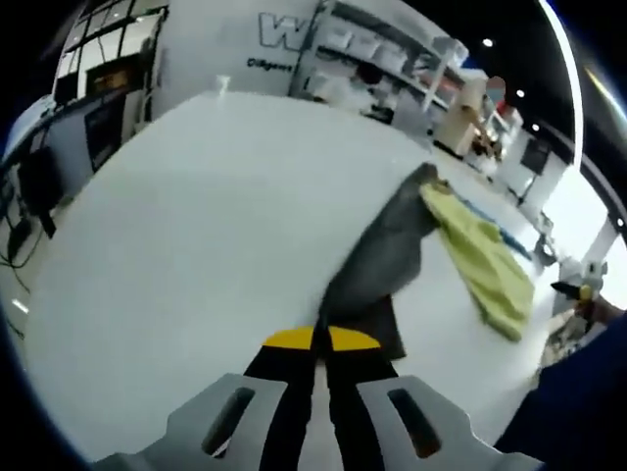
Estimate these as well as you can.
I need to know if the white bench at (197, 225) is closer than 28 centimetres to the camera. Write 1 for yes and 0 for no. -> 1
Which would the camera see as farther away: the grey sleeve at (378, 256) or pixel (165, 144)? Answer in a sentence. -> When the grey sleeve at (378, 256) and pixel (165, 144) are compared by camera distance, the farther is pixel (165, 144).
Please verify whether the lens is less than 9 centimetres from pixel (212, 287). Write 1 for yes and 0 for no. -> 0
Give the depth of pixel (393, 129) relative to the camera. Tell me briefly. -> Pixel (393, 129) has a depth from the camera of 102 centimetres.
Tell me the distance from the viewpoint to pixel (375, 239). Answer in a sentence. -> Relative to the camera, pixel (375, 239) sits at a depth of 21 centimetres.
Pixel (458, 98) — depth? Tell me briefly. -> Pixel (458, 98) has a depth from the camera of 105 centimetres.
Could you estimate how far pixel (461, 155) is from the camera? Answer in a sentence. -> The distance from the camera to pixel (461, 155) comes out to 131 centimetres.
Where along the depth axis is pixel (345, 91), counting from the camera? Tell me briefly. -> Pixel (345, 91) lies at roughly 141 centimetres from the camera.
